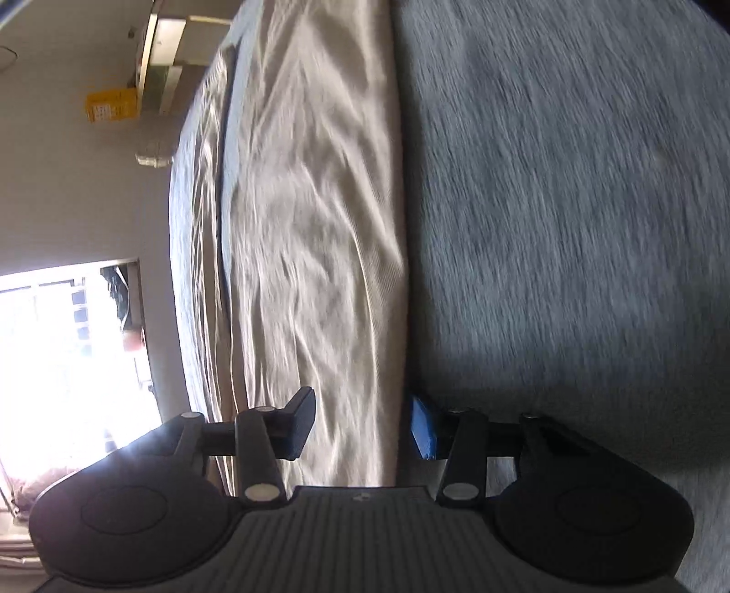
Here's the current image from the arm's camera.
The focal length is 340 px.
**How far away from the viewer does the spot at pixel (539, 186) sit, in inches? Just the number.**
2.9

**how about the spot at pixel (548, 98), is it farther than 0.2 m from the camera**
No.

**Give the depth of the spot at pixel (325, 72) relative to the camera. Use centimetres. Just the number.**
13.6

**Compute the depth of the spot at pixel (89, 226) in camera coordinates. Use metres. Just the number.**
1.150

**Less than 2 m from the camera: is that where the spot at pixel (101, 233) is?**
Yes.

